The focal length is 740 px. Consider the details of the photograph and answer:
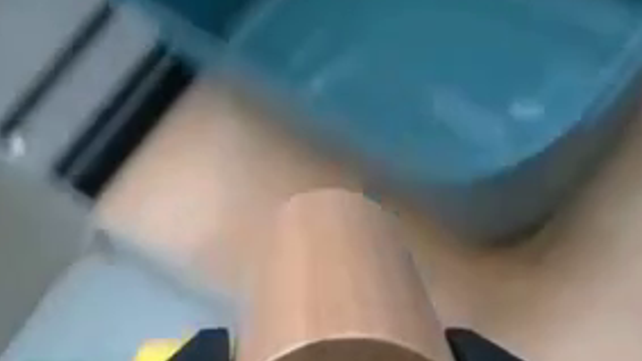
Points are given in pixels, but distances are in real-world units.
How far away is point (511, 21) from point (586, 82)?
0.045 m

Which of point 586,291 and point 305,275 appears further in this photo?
point 586,291

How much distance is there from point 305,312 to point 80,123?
0.983ft

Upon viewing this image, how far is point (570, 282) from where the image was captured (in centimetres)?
26.6

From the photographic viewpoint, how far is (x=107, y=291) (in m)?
0.315

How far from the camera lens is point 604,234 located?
27.2 centimetres

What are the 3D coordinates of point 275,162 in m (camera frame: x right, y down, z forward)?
(-0.021, -0.008, 0.329)

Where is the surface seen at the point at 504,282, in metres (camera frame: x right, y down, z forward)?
(0.067, 0.038, 0.273)

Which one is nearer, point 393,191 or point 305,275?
point 305,275

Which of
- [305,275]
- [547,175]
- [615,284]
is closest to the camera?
[305,275]

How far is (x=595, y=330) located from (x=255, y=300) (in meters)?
0.189

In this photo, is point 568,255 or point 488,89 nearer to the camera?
point 568,255

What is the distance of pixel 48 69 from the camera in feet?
5.689

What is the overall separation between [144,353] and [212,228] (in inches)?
2.94

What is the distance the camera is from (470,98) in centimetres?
31.5

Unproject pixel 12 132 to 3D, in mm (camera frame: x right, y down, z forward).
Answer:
(-715, -110, 1662)

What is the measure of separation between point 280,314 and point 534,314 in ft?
0.639

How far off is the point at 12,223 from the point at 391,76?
174 millimetres

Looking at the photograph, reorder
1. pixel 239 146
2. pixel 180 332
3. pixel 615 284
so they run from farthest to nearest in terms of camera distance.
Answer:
pixel 239 146, pixel 180 332, pixel 615 284

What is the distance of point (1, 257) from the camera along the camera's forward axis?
29.6 cm

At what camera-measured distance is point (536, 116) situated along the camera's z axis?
11.88 inches

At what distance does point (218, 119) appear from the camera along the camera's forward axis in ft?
1.153

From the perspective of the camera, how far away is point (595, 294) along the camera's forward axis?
0.262 meters
